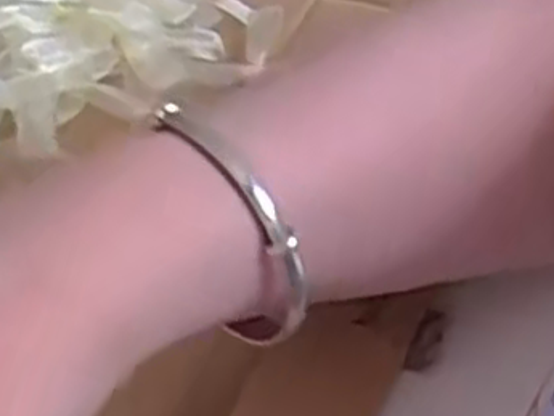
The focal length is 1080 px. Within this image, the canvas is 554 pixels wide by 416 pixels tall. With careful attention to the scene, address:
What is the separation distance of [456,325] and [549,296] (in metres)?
0.028

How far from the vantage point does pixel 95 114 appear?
37.3 centimetres

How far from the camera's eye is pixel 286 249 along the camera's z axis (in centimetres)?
23.2

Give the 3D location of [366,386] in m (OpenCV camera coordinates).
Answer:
(0.025, 0.050, 0.306)

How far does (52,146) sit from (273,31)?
9.2 centimetres

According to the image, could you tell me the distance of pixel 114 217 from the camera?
0.719ft

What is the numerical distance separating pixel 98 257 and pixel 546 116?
11.9 cm

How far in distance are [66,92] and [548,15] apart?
17.6 cm

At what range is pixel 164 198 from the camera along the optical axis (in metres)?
0.226

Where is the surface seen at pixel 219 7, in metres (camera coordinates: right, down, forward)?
(-0.022, -0.075, 0.403)

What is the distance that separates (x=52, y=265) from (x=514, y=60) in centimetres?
12.6

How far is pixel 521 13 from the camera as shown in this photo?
27.3cm

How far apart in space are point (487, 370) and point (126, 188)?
5.18 inches

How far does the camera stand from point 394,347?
307mm

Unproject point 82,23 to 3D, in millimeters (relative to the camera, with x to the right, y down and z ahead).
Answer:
(-69, -66, 391)

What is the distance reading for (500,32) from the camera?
27.0cm

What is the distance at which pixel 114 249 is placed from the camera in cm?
21.7

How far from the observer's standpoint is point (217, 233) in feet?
0.749
